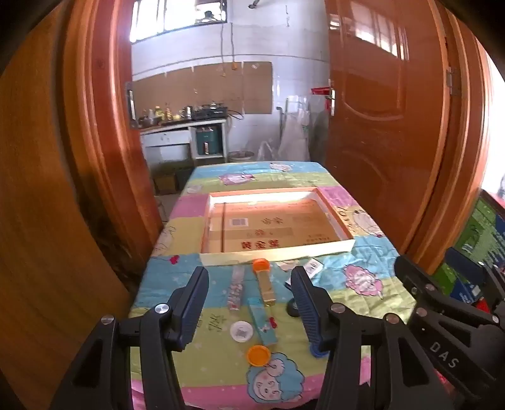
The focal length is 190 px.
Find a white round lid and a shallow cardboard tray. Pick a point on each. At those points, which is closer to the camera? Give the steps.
White round lid: pixel (241, 331), depth ≈ 24.2 cm
Shallow cardboard tray: pixel (274, 252), depth ≈ 33.9 cm
Comparison: 24.2 < 33.9
Closer to the camera: white round lid
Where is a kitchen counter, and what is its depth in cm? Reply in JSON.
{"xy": [180, 126], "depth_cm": 155.4}
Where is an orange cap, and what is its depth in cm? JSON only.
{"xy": [261, 264], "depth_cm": 33.4}
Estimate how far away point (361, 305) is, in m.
0.260
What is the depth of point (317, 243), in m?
0.387
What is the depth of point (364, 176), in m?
0.808
